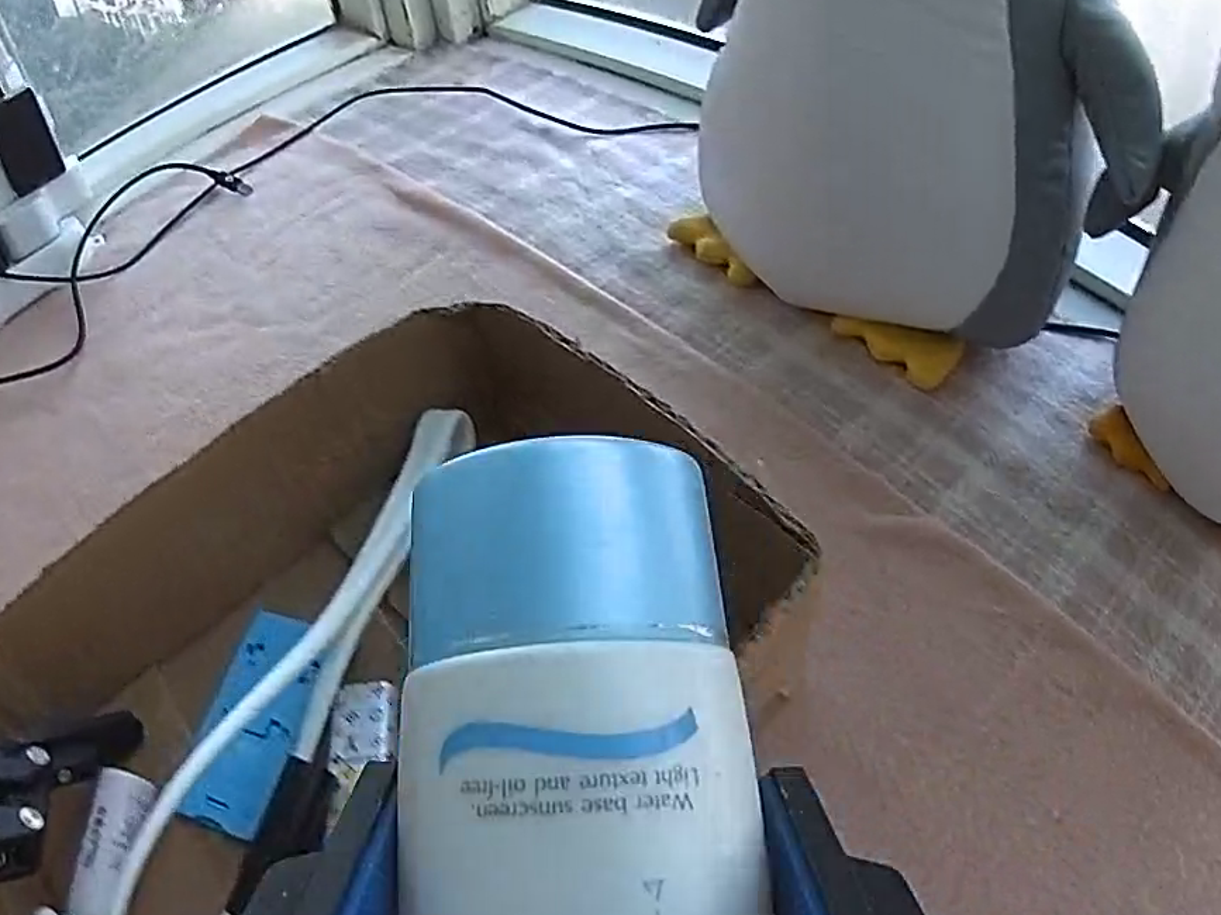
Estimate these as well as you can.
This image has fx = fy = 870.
**With scissors working down from the picture's top, which of the sunscreen bottle located at (580, 832) or the blue cap located at (542, 541) do they reach first?**
the blue cap

**Ranked by vertical place in the image, with rank 1 nearest the top edge, which of the sunscreen bottle located at (580, 832) or the blue cap located at (542, 541) has the higher-numbered rank?**
the sunscreen bottle

